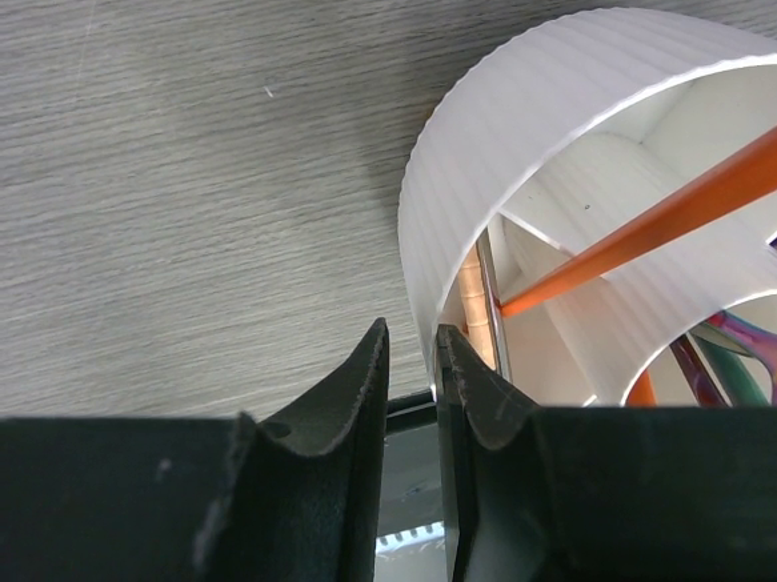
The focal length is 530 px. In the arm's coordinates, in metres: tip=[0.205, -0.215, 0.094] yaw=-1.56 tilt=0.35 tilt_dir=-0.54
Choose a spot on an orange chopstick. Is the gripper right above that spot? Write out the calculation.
Orange chopstick: at (709, 196)
Spot straight below the gripper: (379, 202)
Offset right in the picture: about 0.047 m
Offset up in the picture: about 0.057 m
Picture right, in the arm's axes = (cos(yaw), sin(yaw)) = (cos(-1.56), sin(-1.56)) = (0.011, -1.000)
Picture up, in the arm's axes = (-sin(yaw), cos(yaw)) = (1.000, 0.011)
Move = offset right * picture right + offset up * picture up = 0.047 * (0.011, -1.000) + 0.057 * (1.000, 0.011) = (0.058, -0.046) m
Target = tip + move = (0.205, -0.215) + (0.058, -0.046) = (0.263, -0.261) m
Distance to move = sqrt(0.058^2 + (-0.046)^2) = 0.074 m
Lined up (within 0.02 m)? 0.074 >= 0.02, so no
